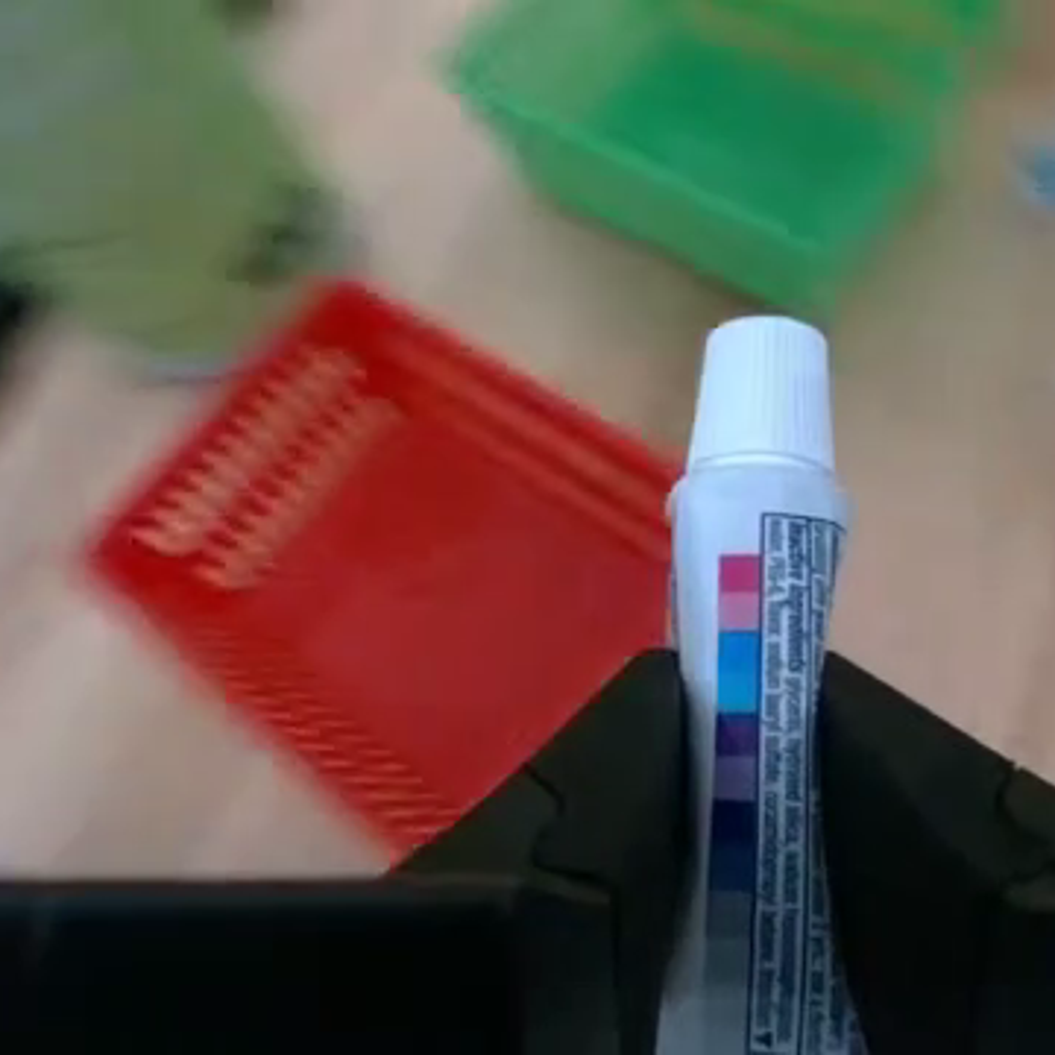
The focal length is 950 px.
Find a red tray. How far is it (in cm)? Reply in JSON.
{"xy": [385, 546], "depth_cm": 30.3}
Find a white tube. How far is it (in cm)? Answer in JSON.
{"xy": [760, 508], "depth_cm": 9.6}
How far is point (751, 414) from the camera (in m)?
0.103
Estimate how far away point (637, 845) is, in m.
0.068
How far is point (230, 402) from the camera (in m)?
0.269
